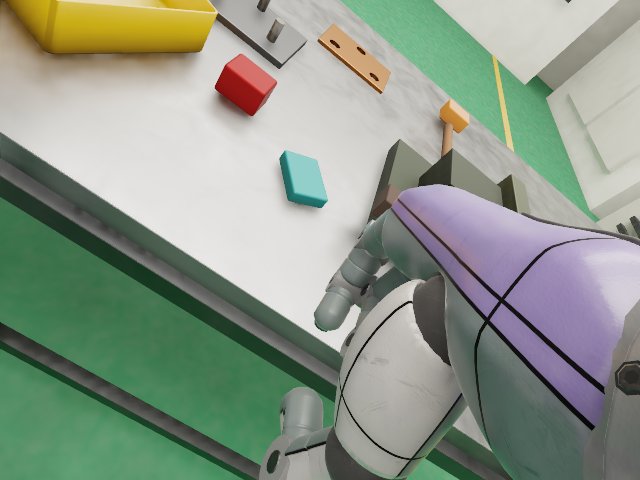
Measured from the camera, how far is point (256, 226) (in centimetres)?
43.0

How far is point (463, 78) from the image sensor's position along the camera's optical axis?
184.14 inches

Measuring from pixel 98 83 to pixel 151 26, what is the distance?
0.095 m

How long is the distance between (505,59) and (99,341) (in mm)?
7174

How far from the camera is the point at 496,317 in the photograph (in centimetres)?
6.7

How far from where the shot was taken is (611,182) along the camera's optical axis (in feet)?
14.989

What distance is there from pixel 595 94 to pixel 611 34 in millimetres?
2581

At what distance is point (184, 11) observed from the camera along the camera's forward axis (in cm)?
46.7

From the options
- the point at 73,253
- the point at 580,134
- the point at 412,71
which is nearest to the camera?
the point at 412,71

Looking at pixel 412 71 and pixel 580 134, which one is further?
pixel 580 134

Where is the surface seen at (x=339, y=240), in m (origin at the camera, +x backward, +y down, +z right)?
(-0.493, 0.001, 0.024)

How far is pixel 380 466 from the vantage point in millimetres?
95

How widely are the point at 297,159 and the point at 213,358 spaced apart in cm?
90.0

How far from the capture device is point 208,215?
0.402 m

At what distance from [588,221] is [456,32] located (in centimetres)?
570.6

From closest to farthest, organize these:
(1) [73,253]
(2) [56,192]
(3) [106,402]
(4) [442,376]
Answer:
(4) [442,376] < (2) [56,192] < (3) [106,402] < (1) [73,253]

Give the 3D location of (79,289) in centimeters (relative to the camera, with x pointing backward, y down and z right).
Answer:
(-111.9, 13.6, -66.1)

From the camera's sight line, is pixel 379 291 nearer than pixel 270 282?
Yes

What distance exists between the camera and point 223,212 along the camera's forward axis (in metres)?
0.415

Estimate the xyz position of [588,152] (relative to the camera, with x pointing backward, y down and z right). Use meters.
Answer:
(-5.224, -1.122, 3.444)

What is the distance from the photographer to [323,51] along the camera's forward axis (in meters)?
0.772

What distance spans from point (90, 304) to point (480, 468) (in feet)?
3.422
